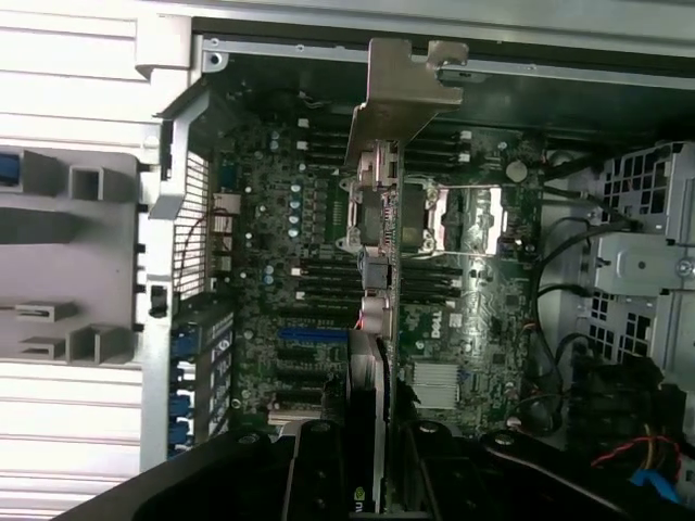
Q: Estimate, in the real 3D scene, the distance from the point at (614,72) to the point at (384,154). Report lengths in millimetres. Format: JSON
A: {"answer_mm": 204}
Q: Camera-to-point at (424,139) range in millimetres? Format: JSON
A: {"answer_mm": 397}
Q: Is the point at (569,356) farther from the camera than the point at (200,332), or is it the other way around? Format: JSON
A: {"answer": "point at (569,356)"}
Q: Compute the depth of the point at (240,329) in camera coordinates. Report lengths in millimetres. Format: JSON
A: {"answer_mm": 410}
Q: What distance is the point at (614,72) from the camera at in millimetres? Format: JSON
A: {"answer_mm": 252}
